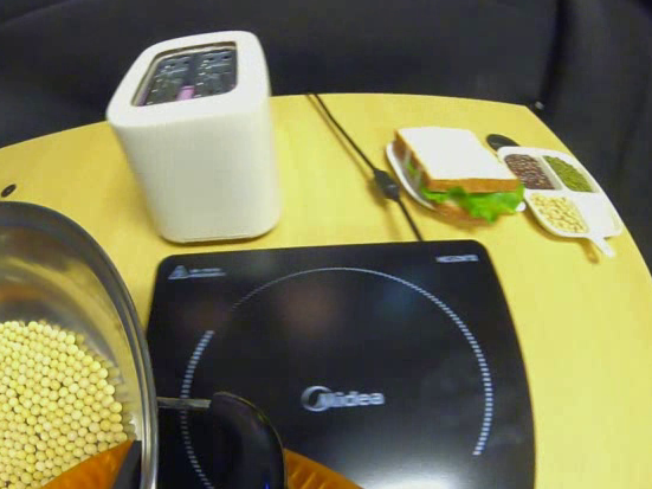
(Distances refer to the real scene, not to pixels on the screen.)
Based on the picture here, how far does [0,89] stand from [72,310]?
0.663 m

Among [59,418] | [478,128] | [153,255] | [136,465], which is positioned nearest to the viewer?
[136,465]

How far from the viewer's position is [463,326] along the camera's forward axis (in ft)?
0.860

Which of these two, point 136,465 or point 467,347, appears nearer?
point 136,465

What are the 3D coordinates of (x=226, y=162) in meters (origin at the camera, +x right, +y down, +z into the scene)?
(-0.074, -0.073, 0.288)

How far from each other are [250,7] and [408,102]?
320 mm

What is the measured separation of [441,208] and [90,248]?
33.3 centimetres

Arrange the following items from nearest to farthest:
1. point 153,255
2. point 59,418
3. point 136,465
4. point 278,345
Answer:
point 136,465
point 59,418
point 278,345
point 153,255

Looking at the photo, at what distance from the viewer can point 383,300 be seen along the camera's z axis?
27.5 centimetres

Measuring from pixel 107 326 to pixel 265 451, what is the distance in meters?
0.114

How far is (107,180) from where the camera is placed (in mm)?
446

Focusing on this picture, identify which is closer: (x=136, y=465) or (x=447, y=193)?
(x=136, y=465)

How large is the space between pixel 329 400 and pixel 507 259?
25.4cm

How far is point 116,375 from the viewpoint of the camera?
0.164m

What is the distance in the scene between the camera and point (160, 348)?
9.50 inches

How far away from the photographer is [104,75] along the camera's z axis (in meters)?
0.584

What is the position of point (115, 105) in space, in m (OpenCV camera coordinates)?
(-0.156, -0.132, 0.257)

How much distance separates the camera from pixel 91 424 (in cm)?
14.5

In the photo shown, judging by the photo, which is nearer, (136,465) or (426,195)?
(136,465)

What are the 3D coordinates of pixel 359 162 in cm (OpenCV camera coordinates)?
(4.5, -11.1, 46.2)

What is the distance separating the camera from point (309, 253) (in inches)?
11.88

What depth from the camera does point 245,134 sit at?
0.896ft

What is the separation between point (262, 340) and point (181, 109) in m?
0.196
